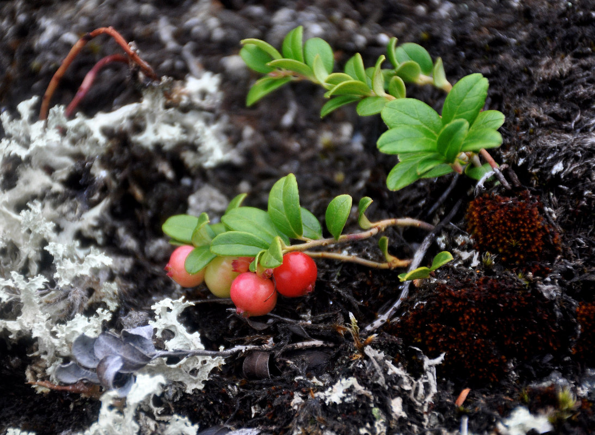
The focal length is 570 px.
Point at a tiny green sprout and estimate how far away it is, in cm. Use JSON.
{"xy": [390, 99], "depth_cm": 10.2}
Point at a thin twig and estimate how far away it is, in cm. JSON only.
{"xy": [362, 234], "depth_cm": 9.9}
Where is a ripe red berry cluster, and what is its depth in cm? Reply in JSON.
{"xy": [247, 281], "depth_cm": 9.5}
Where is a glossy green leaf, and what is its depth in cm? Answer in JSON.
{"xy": [252, 223], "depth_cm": 9.7}
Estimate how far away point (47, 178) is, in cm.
11.1
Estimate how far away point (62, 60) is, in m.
0.119
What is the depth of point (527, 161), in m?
0.100
